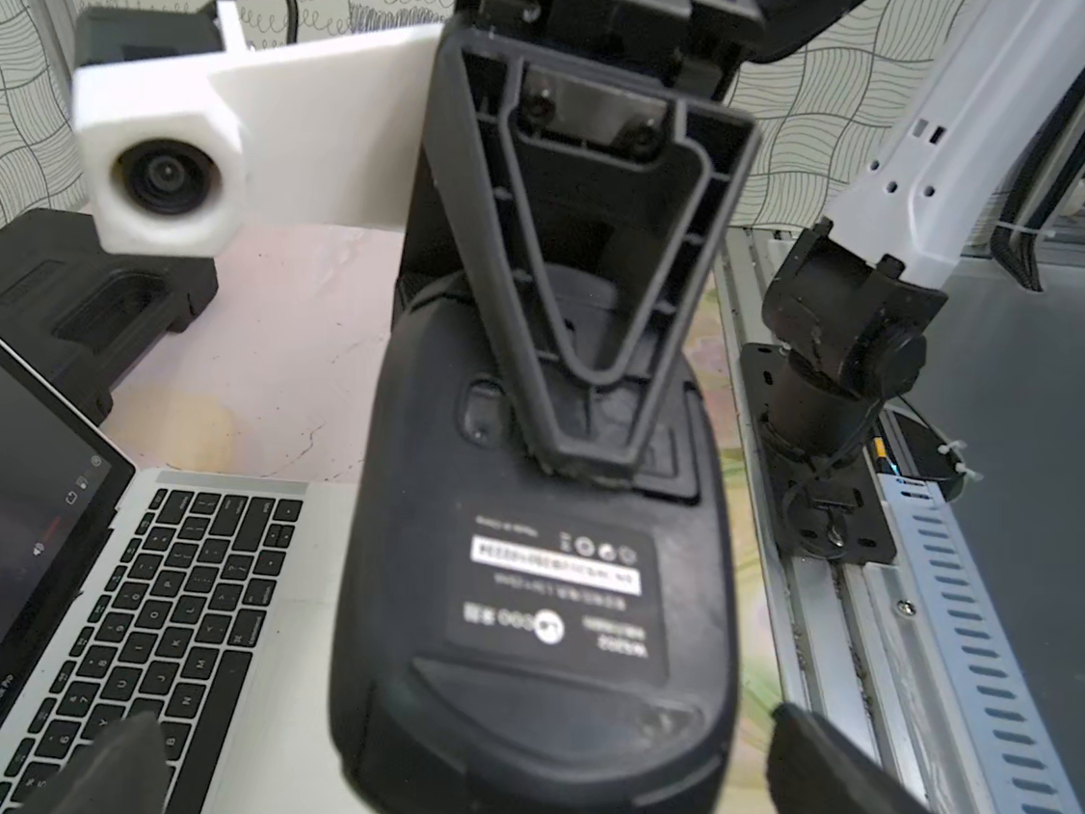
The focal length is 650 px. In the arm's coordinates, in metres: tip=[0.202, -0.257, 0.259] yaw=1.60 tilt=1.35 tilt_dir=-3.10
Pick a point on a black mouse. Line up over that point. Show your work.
Black mouse: at (539, 692)
Where the gripper would land: (466, 753)
Error right in the image ≈ 0.010 m
Error up in the image ≈ -0.004 m
Image right, in the arm's axes = (cos(yaw), sin(yaw)) = (cos(1.60), sin(1.60)) = (-0.029, 1.000)
Image up, in the arm's axes = (-sin(yaw), cos(yaw)) = (-1.000, -0.029)
Move = error right * image right + error up * image up = 0.010 * (-0.029, 1.000) + (-0.004) * (-1.000, -0.029) = (0.004, 0.010) m
Goal = tip + move = (0.202, -0.257) + (0.004, 0.010) = (0.206, -0.247) m
Length of the move = sqrt(0.004^2 + 0.010^2) = 0.011 m
Already lined up (within 0.02 m)? 0.011 < 0.02, so yes
